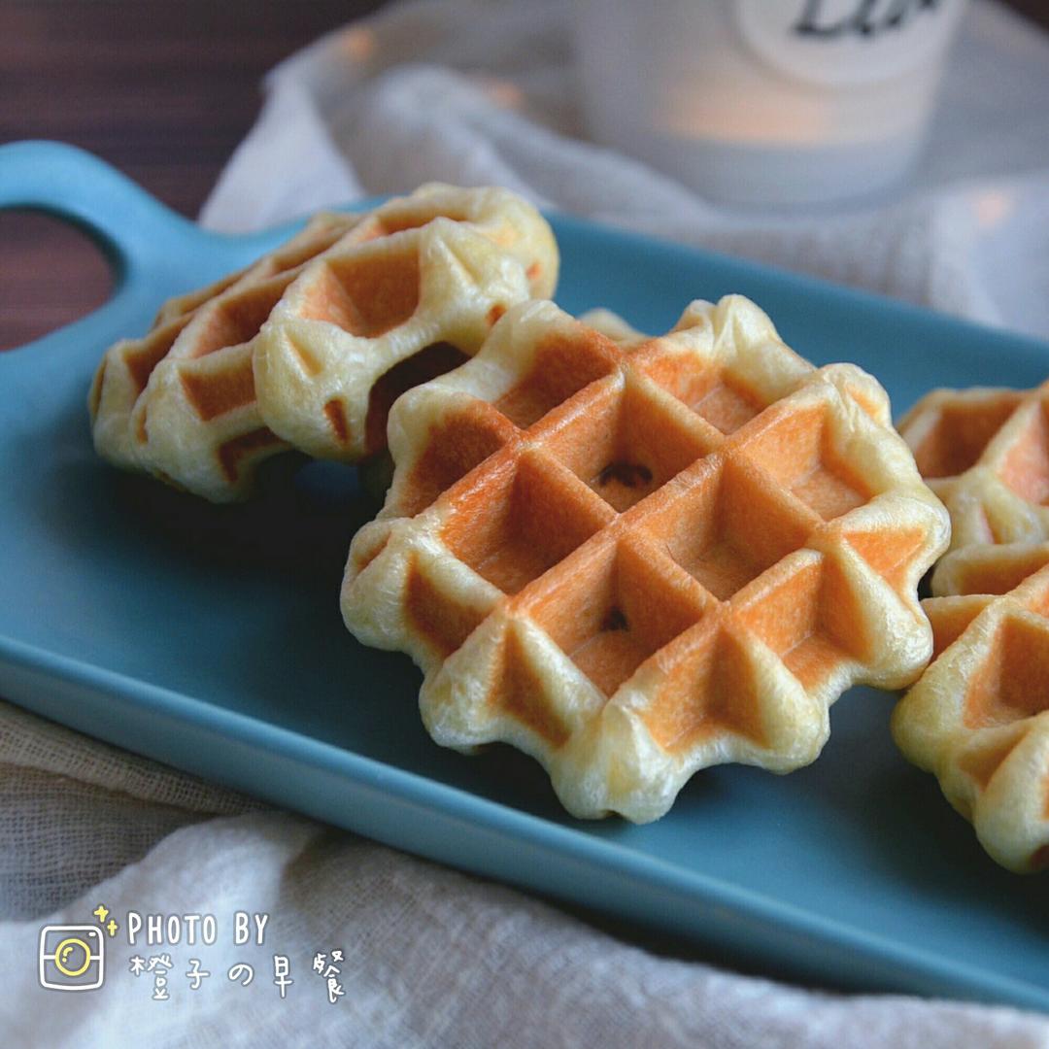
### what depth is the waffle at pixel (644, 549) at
37.6 cm

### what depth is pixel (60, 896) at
39.9 cm

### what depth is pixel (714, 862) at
36.8 cm

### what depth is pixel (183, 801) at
40.2 cm

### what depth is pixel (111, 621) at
41.1 cm

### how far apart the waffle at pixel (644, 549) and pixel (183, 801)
9.0 cm

